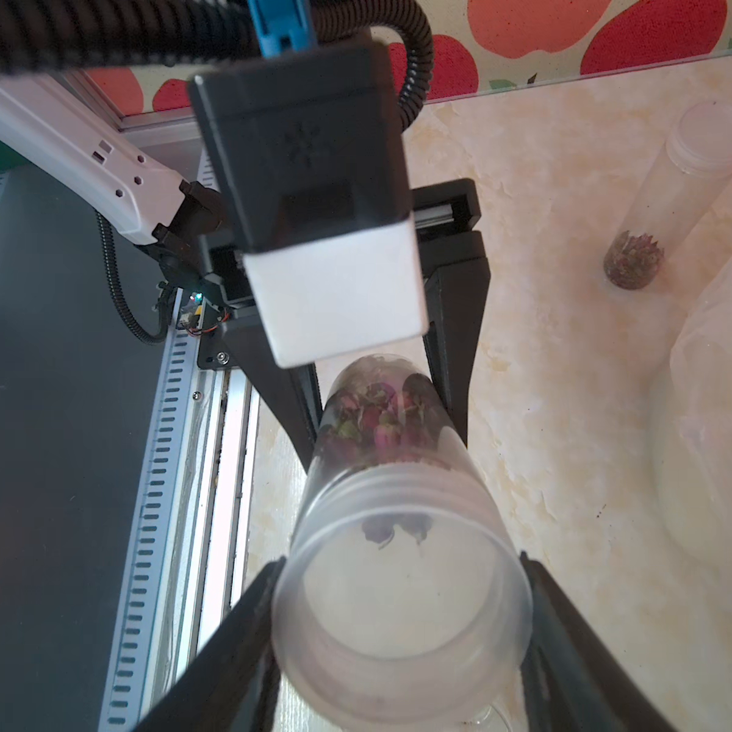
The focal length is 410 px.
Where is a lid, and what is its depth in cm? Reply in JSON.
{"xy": [714, 135], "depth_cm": 29.3}
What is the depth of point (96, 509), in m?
0.45
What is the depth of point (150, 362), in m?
0.51
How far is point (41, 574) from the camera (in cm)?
43.8
